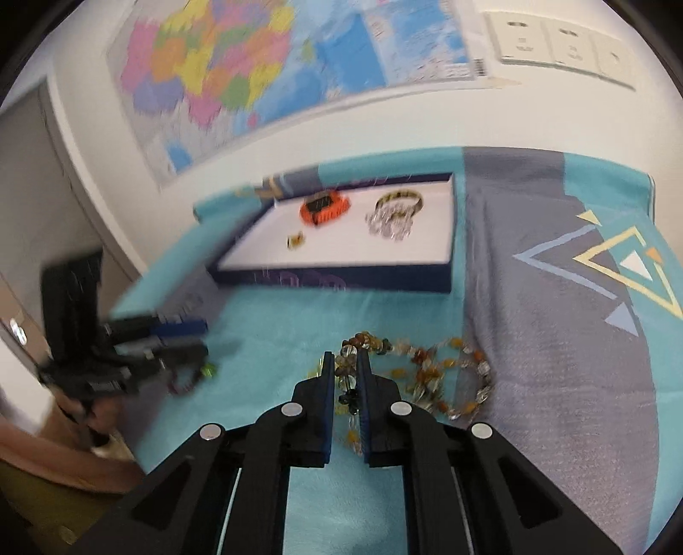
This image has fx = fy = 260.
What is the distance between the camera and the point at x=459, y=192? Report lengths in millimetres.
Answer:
Around 306 millimetres
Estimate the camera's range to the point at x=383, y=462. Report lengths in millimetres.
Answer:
Around 63 millimetres
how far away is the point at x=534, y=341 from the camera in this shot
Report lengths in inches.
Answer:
Around 5.6 inches
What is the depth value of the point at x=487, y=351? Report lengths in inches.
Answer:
Around 6.0 inches
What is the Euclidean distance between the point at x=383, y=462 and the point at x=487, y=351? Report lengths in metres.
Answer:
Around 0.123 metres
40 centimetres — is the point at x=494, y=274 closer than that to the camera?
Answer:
Yep
